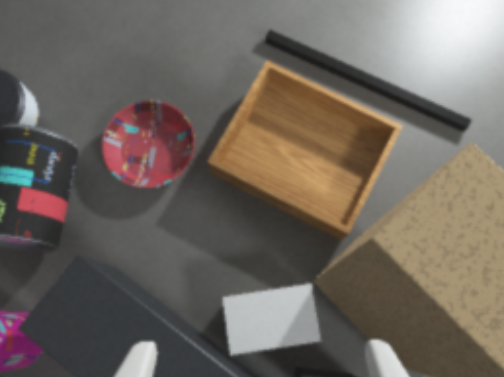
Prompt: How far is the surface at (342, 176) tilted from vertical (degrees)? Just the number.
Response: 90

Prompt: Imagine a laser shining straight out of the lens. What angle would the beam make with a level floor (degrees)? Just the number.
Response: 73

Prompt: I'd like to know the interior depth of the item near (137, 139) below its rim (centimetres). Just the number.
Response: 1.7

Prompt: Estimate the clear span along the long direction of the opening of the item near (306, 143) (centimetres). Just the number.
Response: 14.5

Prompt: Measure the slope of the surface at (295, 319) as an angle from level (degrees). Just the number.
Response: 0

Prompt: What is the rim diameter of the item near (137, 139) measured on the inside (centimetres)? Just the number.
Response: 9.3

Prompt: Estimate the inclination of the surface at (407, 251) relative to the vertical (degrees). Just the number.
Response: 90

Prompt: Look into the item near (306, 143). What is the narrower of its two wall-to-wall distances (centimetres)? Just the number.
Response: 11.6

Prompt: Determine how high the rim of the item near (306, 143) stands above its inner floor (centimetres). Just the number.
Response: 3.1

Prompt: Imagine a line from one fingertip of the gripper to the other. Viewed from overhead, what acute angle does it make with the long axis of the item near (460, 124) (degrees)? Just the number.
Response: 27

